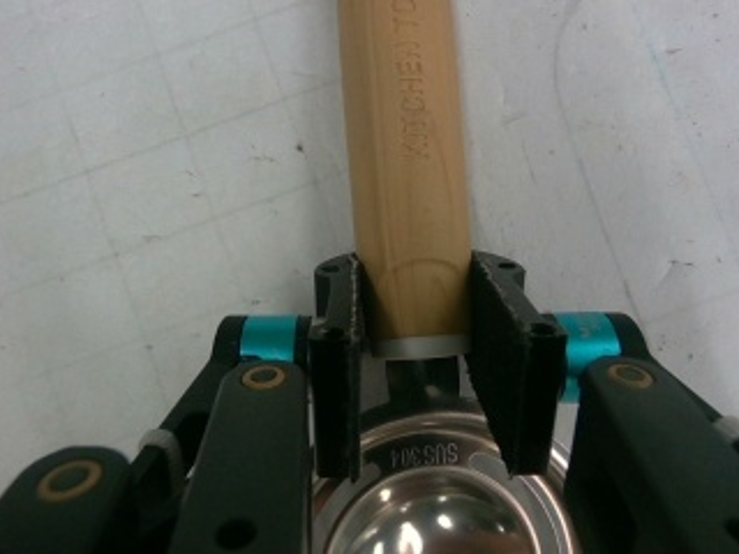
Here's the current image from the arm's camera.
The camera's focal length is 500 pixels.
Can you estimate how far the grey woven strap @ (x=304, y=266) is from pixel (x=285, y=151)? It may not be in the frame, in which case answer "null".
null
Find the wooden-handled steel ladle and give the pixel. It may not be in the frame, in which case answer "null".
(x=405, y=162)
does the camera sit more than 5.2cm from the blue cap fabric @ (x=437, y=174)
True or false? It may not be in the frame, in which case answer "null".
null
